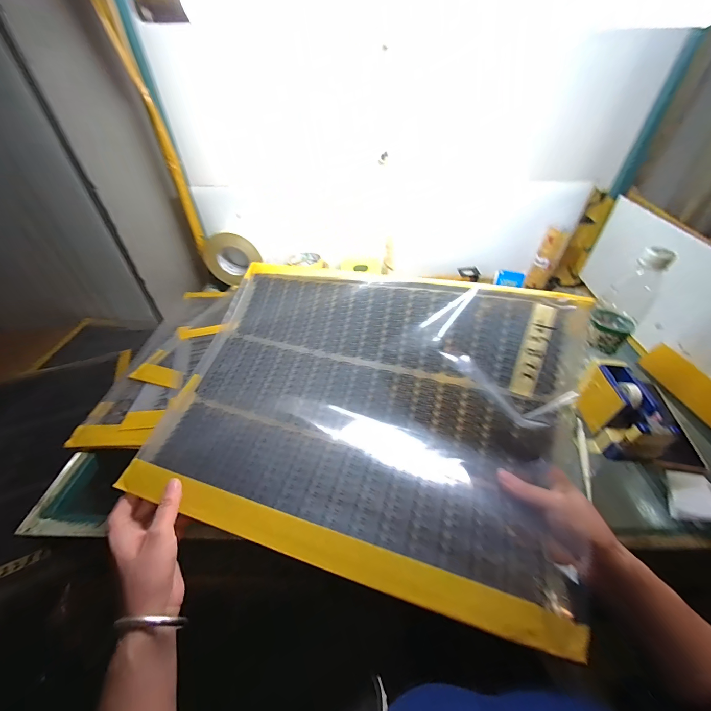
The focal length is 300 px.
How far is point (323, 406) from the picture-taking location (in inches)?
15.59

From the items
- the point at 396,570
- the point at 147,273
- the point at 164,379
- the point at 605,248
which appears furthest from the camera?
the point at 147,273

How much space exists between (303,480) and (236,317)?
277mm

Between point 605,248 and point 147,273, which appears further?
point 147,273

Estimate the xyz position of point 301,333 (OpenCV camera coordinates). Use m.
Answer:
(-0.081, -0.033, 0.447)

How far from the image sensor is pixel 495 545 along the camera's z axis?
279 mm

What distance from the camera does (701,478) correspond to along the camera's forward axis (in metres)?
0.39

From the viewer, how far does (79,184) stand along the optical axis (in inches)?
31.10

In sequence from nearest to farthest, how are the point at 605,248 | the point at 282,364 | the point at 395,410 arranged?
the point at 395,410 → the point at 282,364 → the point at 605,248

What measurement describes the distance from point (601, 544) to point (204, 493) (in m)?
0.39

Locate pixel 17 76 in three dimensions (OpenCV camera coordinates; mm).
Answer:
(-716, -590, 635)

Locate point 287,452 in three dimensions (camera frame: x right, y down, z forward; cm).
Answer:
(-8.2, 11.8, 36.5)

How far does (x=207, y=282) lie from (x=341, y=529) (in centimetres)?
79.5

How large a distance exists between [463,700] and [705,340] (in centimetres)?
63.5

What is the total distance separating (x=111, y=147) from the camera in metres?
0.70

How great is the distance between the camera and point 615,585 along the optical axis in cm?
27.1

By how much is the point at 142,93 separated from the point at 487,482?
861mm

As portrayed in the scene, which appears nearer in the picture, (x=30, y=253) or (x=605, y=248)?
(x=605, y=248)

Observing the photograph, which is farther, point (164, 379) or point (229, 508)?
point (164, 379)

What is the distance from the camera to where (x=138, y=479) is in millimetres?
352

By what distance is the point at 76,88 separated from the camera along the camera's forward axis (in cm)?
63.5

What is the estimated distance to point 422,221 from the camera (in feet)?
2.98

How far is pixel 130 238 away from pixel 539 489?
3.516 ft
